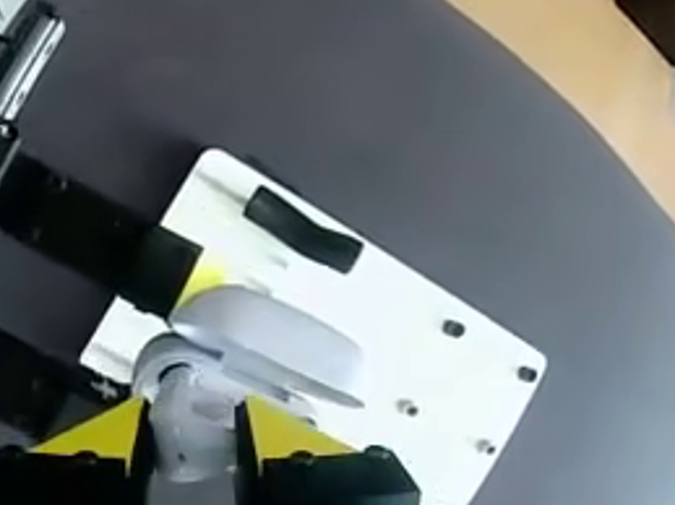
**Question:** Give me the range from the camera to the point at 577,50. Give it in centimeters. Answer in JSON.
**Answer:** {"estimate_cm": 136.3}

**Question:** i need the depth for the point at 579,415
Give it in centimeters. Answer in JSON.
**Answer:** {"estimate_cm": 42.2}

**Question:** Estimate depth: the point at 629,251. Give it in centimeters. Answer in JSON.
**Answer:** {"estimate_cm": 43.6}

